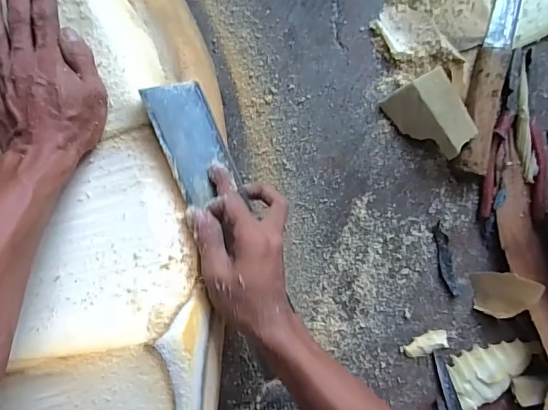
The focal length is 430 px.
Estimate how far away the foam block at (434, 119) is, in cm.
49.3
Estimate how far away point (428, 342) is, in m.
0.522
